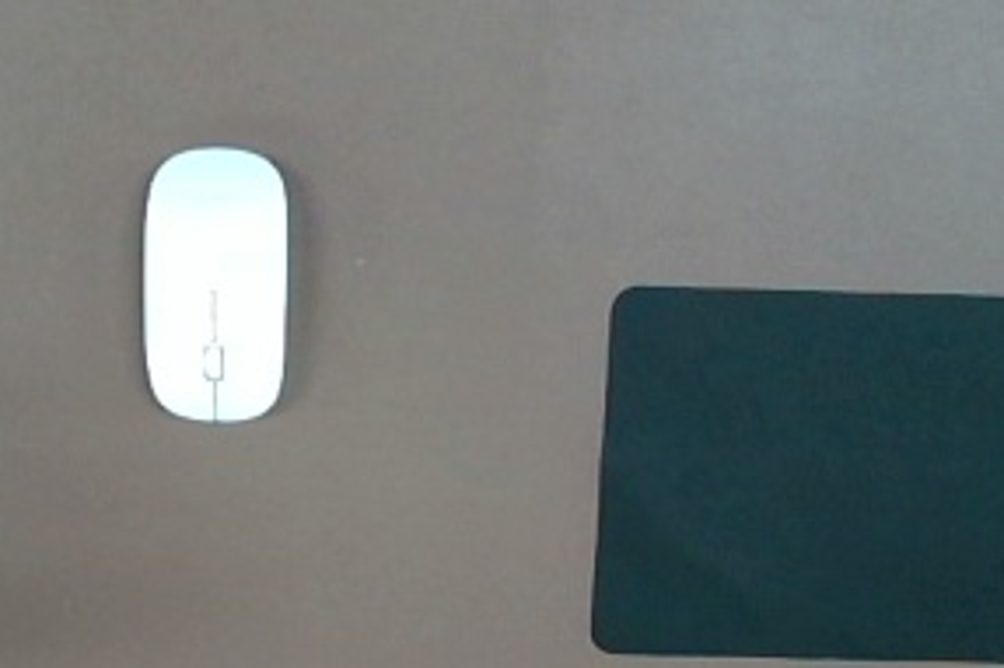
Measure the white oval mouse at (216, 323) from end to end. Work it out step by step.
Physical size ≈ 11.2 cm
Opposite edges: (216, 148), (216, 421)
Size in pixels = 421 - 148 = 273 px
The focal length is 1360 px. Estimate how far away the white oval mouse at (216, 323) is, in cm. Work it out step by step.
Depth = focal length × physical size / size in pixels = 1360 × 11.2 / 273 = 55.8 cm
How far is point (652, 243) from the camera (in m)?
0.561
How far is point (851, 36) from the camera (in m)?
0.543
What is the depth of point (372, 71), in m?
0.549
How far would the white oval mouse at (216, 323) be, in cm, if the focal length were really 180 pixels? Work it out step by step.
Depth = focal length × physical size / size in pixels = 180 × 11.2 / 273 = 7.4 cm
